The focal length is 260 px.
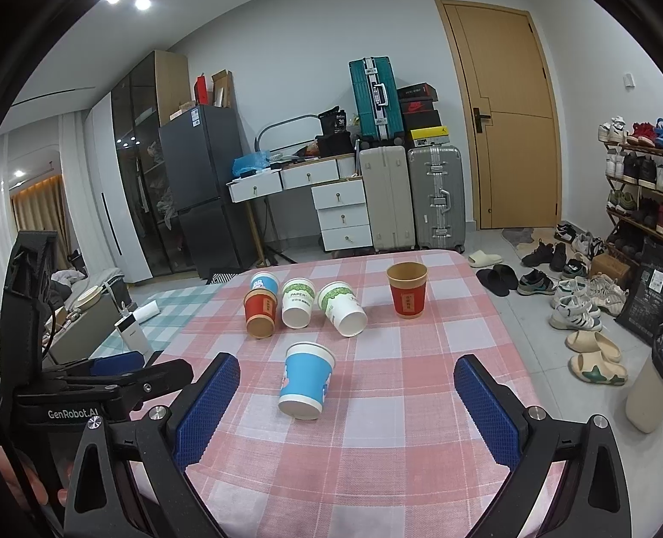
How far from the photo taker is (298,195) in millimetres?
2274

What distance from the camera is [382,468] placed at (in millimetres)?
220

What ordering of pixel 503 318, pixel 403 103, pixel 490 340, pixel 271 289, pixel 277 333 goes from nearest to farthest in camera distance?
pixel 490 340 < pixel 277 333 < pixel 271 289 < pixel 503 318 < pixel 403 103

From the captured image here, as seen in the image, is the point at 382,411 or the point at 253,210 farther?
the point at 253,210

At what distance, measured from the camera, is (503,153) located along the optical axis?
1777 millimetres

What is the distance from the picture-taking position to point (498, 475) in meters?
0.165

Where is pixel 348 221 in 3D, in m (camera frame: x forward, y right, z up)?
(1.821, 0.118, 0.336)

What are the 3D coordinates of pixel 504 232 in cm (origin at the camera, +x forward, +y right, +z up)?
(196.6, 153.4, 35.4)

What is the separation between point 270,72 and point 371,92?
1104 mm

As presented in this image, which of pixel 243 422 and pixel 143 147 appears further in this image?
pixel 143 147

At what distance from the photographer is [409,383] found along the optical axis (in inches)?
12.78

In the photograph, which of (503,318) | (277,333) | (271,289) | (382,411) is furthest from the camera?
(503,318)

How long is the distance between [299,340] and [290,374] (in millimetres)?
159

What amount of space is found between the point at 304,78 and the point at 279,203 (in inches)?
46.76

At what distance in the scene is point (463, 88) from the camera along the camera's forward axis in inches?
63.86

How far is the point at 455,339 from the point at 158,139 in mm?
2740

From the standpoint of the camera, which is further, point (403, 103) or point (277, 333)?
point (403, 103)

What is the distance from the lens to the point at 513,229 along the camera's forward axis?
78.22 inches

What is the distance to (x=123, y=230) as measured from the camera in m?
2.284

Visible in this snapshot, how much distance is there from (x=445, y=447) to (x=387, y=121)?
1.759m

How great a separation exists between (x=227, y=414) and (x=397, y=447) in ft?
0.810

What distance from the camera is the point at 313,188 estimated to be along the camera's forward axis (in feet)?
5.752

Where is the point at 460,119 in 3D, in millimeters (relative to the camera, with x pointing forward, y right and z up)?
(1750, 1052, 1281)
